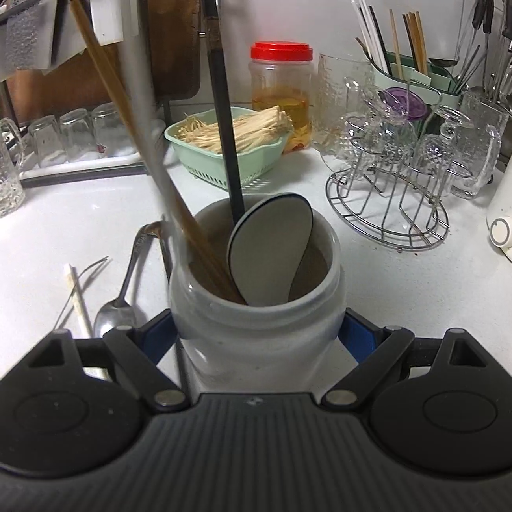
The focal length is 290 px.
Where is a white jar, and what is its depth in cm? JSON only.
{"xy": [246, 349], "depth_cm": 9.1}
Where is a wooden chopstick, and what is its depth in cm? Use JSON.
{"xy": [195, 237], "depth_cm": 10.2}
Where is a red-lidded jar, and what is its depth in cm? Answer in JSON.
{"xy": [281, 68], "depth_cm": 35.4}
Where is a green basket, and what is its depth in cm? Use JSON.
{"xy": [204, 164], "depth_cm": 32.9}
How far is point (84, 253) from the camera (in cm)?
27.9
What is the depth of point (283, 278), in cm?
11.6
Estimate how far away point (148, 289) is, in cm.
25.0
